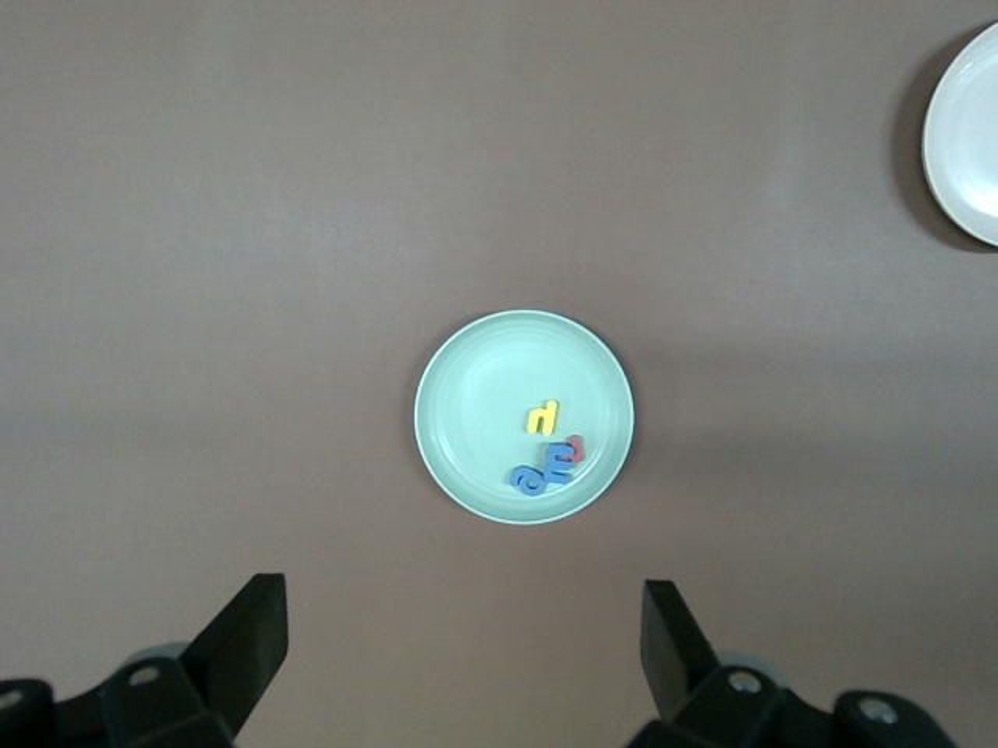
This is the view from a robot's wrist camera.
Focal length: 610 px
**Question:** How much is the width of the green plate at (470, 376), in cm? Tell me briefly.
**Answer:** Something like 20.0cm.

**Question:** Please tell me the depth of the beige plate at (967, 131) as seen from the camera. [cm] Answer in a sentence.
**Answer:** The depth is 53.4cm.

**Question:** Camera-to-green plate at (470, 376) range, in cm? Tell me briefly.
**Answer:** 56.9cm, roughly.

